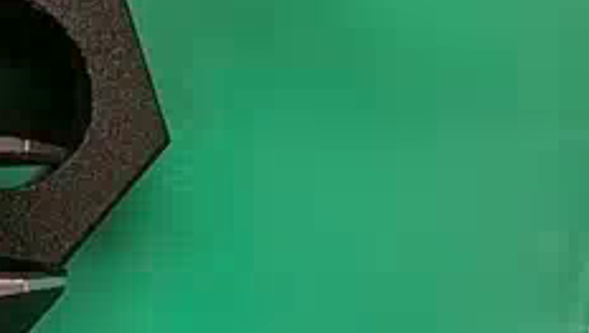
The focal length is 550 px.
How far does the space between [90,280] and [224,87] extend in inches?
4.51

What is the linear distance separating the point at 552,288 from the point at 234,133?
9.52 inches

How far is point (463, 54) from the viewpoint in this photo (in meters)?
0.351

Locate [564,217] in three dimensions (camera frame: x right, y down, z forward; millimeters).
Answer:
(187, 35, 378)

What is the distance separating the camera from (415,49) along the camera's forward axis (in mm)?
335

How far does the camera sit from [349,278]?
0.968 ft

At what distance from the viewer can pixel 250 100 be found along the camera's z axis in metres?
0.286

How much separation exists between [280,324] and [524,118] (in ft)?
0.714

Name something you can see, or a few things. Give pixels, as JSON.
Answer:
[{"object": "nut", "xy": [123, 97]}]

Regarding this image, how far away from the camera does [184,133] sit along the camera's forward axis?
0.891ft

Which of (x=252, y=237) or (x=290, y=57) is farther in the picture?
(x=290, y=57)

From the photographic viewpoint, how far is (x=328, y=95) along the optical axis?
0.305 meters

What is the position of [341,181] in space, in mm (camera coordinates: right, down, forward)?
(26, 9, 301)

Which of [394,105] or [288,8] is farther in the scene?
[394,105]

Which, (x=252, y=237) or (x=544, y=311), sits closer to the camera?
(x=252, y=237)

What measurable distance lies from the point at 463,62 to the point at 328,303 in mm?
175

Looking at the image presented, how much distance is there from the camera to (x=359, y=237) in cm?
30.1

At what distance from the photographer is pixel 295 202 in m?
0.288
